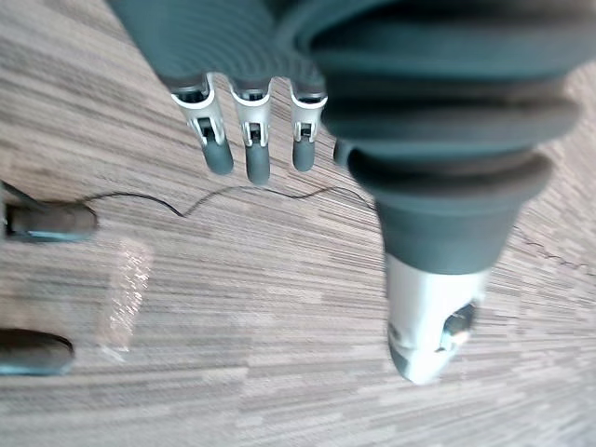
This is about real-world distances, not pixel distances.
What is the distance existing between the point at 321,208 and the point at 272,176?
0.154 metres

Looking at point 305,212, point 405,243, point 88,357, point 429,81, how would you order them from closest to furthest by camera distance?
point 429,81, point 405,243, point 88,357, point 305,212

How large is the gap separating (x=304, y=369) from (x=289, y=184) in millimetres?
475

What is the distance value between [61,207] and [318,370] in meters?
0.661

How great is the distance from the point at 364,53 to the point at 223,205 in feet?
1.936

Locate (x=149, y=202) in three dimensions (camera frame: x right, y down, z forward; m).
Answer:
(-0.300, -0.057, 0.544)

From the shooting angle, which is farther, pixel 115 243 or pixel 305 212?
pixel 305 212

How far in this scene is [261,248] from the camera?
65.7cm

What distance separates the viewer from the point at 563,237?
1.476 metres

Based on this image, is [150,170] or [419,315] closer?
[419,315]

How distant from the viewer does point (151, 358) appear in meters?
0.553

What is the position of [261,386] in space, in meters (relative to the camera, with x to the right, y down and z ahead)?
(-0.104, 0.369, 0.674)

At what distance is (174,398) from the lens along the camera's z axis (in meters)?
0.576

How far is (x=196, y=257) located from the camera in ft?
1.925

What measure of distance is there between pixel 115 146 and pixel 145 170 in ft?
0.199

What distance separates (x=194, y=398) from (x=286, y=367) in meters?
0.217

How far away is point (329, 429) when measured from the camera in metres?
0.769

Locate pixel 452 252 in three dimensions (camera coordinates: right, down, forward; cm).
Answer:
(3.5, 0.5, 6.7)

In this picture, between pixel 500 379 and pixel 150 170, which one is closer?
pixel 150 170

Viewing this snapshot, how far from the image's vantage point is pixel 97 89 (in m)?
0.486

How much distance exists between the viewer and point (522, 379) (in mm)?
1252

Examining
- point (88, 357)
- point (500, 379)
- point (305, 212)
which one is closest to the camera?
point (88, 357)

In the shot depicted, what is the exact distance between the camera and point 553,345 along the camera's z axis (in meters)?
1.425
